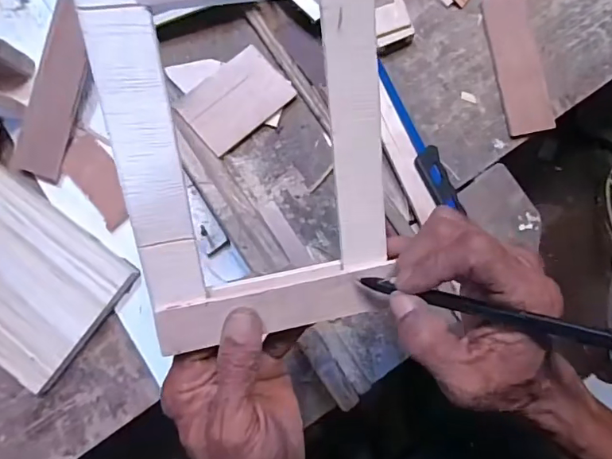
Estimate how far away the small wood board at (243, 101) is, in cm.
51.0
